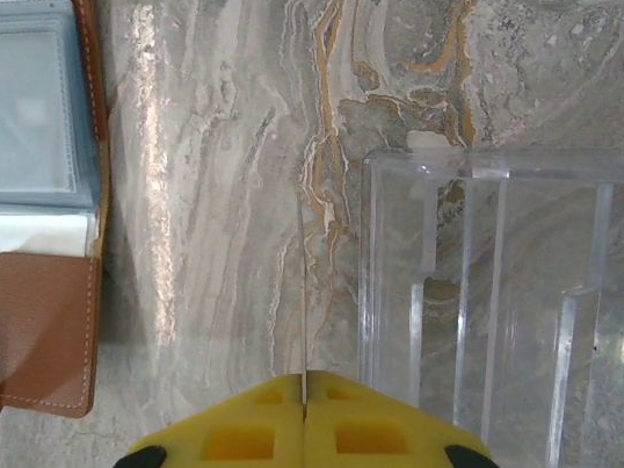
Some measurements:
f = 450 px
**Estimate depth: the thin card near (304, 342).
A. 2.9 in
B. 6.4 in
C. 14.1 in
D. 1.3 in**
B. 6.4 in

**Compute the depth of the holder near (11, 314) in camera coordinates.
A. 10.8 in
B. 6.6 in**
B. 6.6 in

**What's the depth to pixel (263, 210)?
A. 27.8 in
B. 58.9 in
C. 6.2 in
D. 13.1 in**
C. 6.2 in

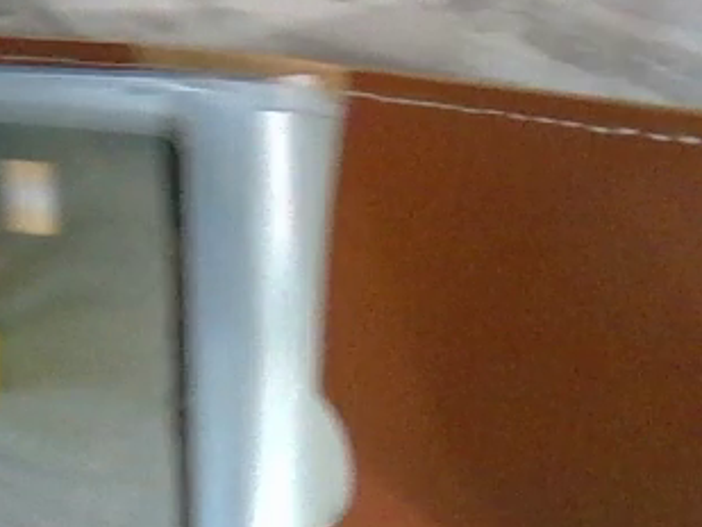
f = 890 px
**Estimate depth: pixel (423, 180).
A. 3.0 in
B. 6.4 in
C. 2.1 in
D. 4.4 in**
D. 4.4 in

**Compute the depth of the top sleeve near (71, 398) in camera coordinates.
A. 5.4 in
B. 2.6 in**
A. 5.4 in

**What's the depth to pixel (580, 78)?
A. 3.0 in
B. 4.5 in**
B. 4.5 in

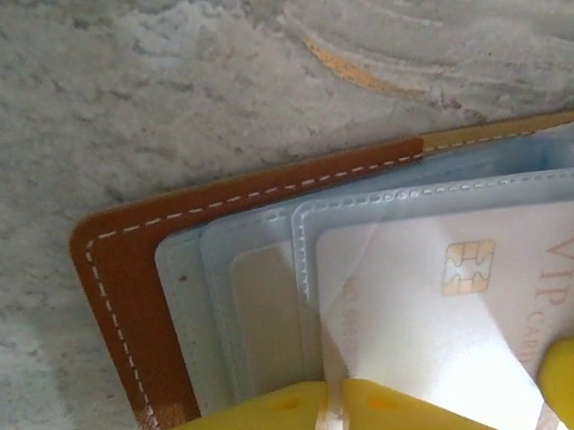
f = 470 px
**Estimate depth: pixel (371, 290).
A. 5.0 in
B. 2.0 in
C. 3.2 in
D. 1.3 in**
C. 3.2 in

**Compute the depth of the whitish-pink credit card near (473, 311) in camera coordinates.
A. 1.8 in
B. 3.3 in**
B. 3.3 in

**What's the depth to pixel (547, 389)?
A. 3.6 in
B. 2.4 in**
A. 3.6 in

